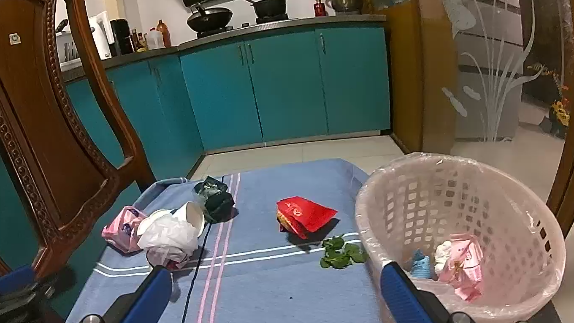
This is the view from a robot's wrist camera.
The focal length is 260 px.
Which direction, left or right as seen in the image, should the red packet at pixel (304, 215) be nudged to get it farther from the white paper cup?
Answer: right
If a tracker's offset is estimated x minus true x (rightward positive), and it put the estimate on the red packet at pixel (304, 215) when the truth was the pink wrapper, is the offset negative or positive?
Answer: positive
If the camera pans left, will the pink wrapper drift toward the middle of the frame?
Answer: yes
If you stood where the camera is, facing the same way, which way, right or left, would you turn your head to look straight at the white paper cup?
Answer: left
